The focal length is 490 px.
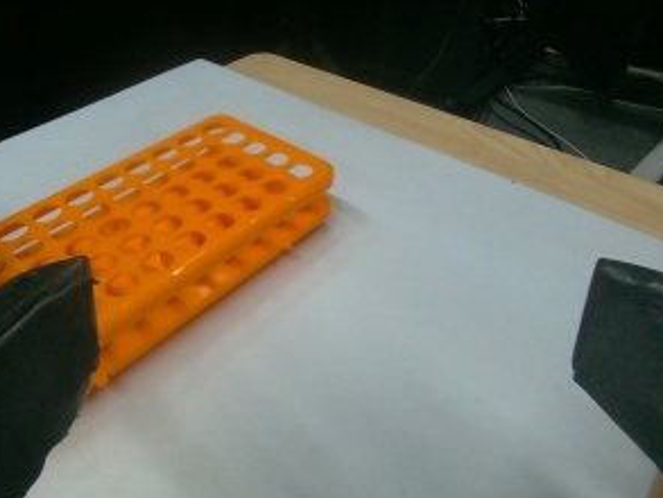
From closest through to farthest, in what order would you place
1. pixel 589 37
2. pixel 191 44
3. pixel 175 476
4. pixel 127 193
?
pixel 175 476
pixel 127 193
pixel 191 44
pixel 589 37

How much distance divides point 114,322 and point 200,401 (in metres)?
0.061

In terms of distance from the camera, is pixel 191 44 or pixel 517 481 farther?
pixel 191 44

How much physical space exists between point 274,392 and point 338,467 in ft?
0.163

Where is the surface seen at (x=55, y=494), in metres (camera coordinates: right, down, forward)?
(-0.127, 0.114, 0.214)

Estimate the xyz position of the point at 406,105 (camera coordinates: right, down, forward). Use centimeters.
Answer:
(7.7, -15.1, 52.5)

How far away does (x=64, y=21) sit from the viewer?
965mm

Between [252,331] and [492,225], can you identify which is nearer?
[252,331]

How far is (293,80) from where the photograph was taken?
577 mm

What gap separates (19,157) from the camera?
1.397 ft

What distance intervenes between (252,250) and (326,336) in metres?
0.071

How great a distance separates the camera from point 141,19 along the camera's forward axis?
1.135 metres

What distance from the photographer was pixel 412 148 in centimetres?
42.6

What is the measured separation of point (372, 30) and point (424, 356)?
1.413 m

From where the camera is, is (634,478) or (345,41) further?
(345,41)

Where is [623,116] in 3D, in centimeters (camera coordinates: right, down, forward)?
(95.8, -43.8, 171.5)

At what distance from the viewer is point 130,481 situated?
0.220m

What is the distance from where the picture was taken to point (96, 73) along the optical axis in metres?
1.069

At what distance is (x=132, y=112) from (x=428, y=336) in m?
0.381

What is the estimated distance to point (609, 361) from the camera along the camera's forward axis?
0.274 ft

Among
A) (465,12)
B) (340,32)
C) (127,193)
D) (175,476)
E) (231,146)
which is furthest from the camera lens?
(340,32)

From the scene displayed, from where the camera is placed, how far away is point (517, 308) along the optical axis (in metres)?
0.298

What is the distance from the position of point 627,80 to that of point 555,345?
1983 mm
